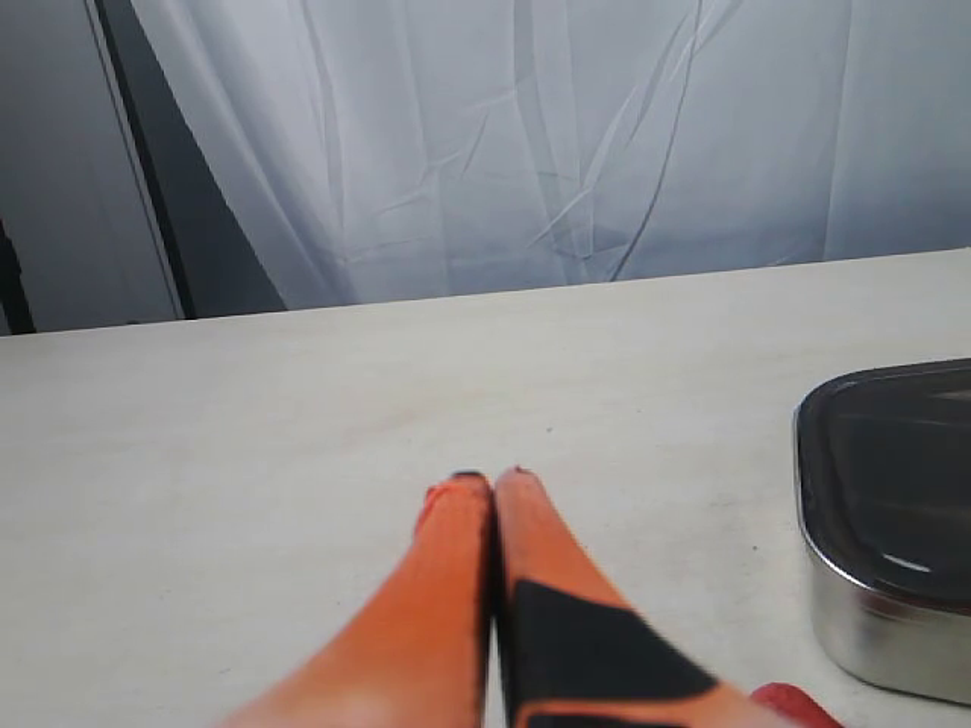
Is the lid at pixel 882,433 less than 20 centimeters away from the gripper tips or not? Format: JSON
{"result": false}
